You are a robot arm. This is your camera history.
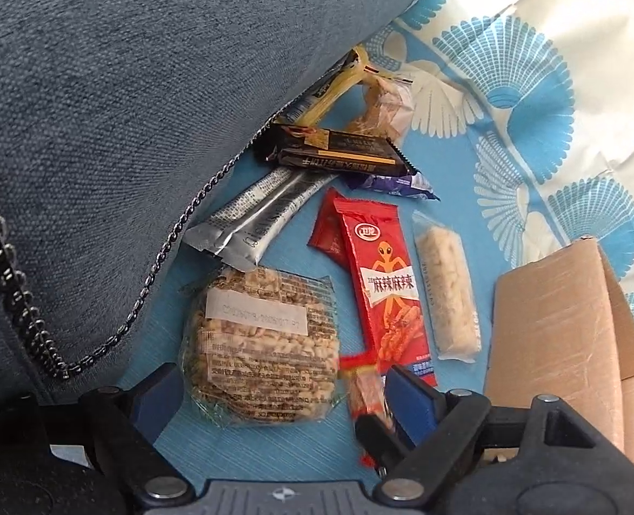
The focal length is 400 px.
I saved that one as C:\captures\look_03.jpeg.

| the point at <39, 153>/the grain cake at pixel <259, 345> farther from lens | grain cake at pixel <259, 345> |
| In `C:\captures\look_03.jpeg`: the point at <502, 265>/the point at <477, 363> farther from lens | point at <502, 265> |
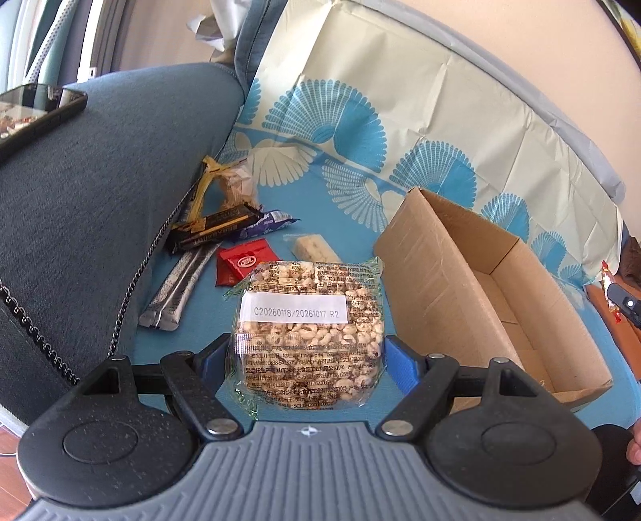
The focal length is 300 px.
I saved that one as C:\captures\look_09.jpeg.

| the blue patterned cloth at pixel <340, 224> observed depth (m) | 0.508 |
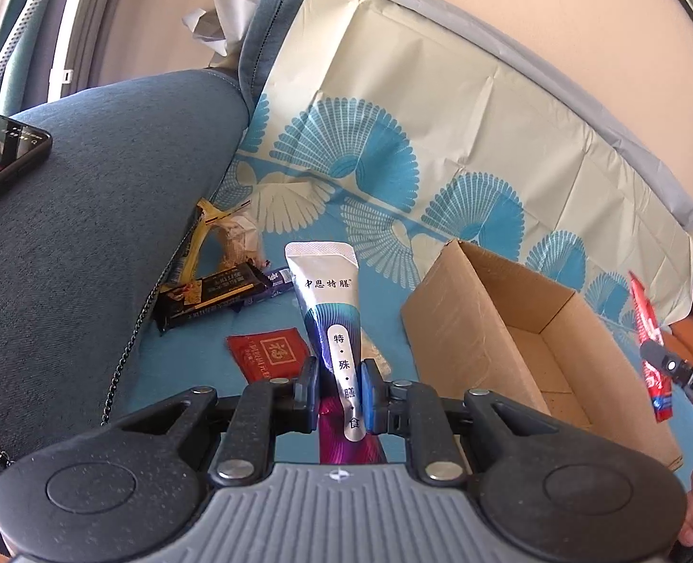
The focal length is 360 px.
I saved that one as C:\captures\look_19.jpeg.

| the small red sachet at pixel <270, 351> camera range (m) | 0.321 |
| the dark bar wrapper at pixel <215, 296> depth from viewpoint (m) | 0.319 |
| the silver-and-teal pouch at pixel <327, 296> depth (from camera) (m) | 0.172 |
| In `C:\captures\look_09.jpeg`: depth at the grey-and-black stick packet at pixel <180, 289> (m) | 0.271 |
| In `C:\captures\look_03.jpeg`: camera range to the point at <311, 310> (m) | 0.210 |
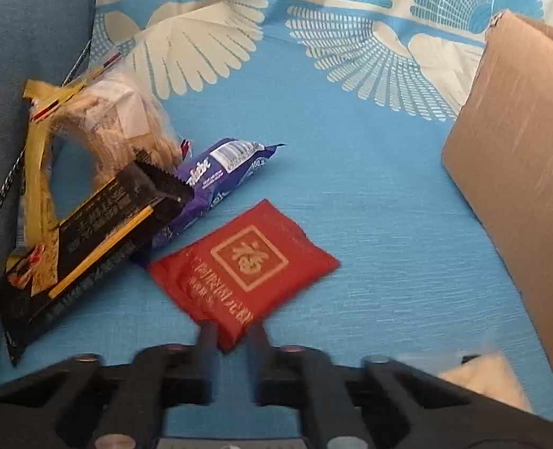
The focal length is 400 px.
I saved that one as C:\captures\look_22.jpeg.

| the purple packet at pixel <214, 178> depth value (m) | 0.214 |
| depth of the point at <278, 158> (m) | 0.262 |
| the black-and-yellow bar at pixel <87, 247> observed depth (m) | 0.158 |
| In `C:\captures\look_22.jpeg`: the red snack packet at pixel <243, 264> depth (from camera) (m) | 0.188 |
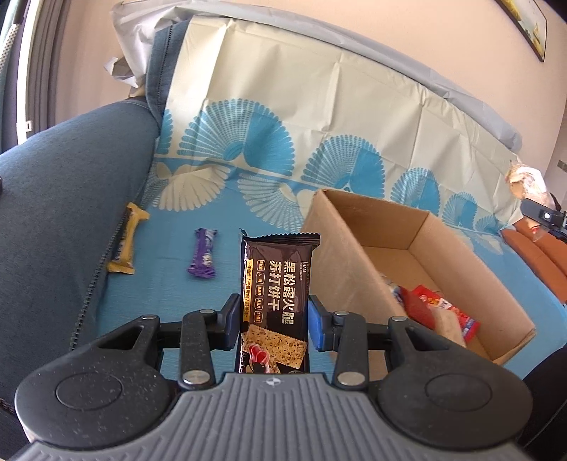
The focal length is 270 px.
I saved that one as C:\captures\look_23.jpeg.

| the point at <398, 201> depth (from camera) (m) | 0.747 |
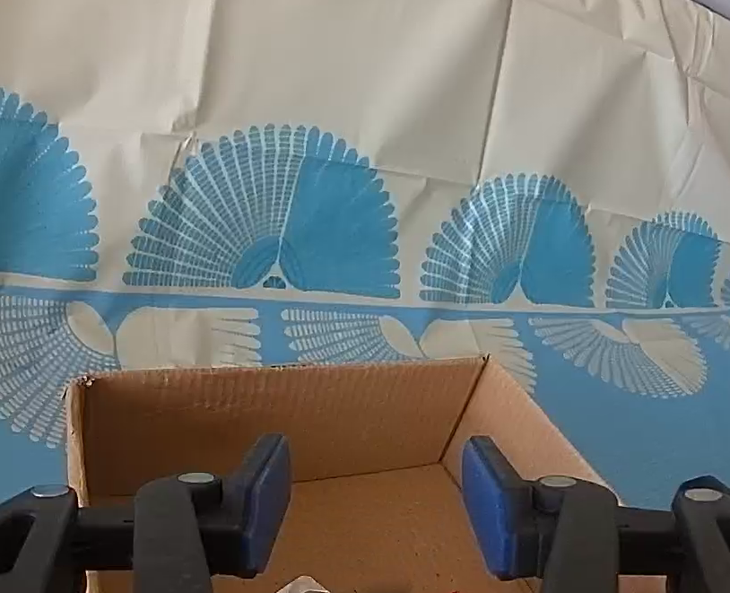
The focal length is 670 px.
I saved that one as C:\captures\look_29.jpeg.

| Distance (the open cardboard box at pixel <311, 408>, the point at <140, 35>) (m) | 0.349 |
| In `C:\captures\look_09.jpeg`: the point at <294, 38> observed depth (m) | 0.485 |
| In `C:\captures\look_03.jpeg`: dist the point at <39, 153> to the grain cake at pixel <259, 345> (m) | 0.142 |
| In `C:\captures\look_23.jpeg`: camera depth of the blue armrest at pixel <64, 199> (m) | 0.192 |
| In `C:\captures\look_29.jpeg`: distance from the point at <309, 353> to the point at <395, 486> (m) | 0.175 |
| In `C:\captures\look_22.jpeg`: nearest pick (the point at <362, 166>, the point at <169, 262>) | point at <169, 262> |
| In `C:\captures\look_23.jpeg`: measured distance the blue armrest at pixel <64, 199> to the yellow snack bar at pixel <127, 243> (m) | 0.148 |
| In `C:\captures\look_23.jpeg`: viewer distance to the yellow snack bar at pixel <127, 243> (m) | 0.333 |
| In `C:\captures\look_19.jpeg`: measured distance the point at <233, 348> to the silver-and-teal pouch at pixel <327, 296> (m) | 0.177 |
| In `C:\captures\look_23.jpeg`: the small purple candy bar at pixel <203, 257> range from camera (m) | 0.362 |
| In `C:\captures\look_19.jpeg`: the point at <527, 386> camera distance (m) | 0.242 |
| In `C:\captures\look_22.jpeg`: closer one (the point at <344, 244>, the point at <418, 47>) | point at <344, 244> |
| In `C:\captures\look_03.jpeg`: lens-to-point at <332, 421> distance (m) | 0.220 |
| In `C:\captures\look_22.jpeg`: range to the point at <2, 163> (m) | 0.171 |
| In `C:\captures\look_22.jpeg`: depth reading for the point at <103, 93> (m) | 0.188 |
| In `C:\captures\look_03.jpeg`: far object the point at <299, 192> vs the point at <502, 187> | point at <502, 187> |
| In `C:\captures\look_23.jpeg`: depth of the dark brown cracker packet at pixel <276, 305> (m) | 0.128 |
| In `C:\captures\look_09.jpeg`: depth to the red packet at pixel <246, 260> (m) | 0.322 |
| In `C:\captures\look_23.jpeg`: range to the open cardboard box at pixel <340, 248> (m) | 0.321 |
